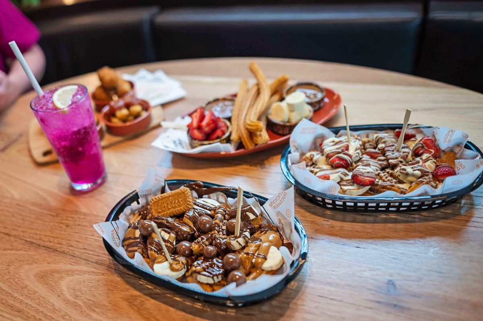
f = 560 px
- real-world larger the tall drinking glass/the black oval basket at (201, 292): the black oval basket
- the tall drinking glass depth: 752 mm
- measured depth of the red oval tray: 866 mm
